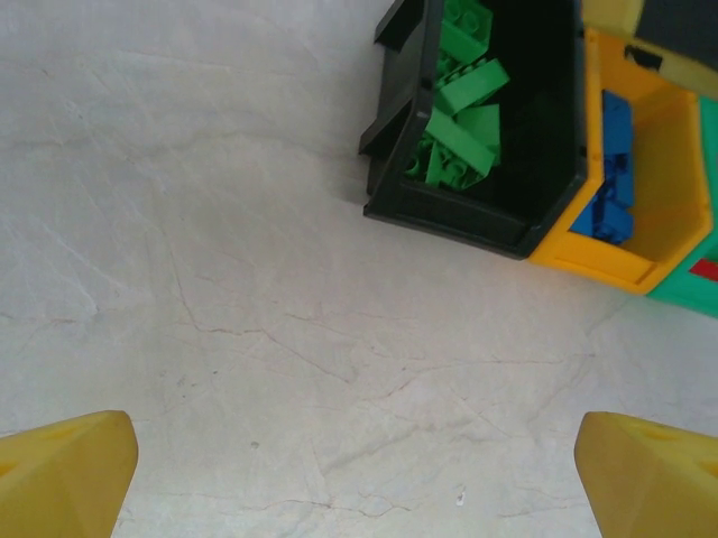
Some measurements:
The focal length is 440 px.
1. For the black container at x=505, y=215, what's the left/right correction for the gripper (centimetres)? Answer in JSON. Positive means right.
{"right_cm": 9.4}
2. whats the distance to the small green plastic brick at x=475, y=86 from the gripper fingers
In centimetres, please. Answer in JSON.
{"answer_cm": 27.5}
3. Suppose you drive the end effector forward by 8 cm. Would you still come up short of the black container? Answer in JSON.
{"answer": true}
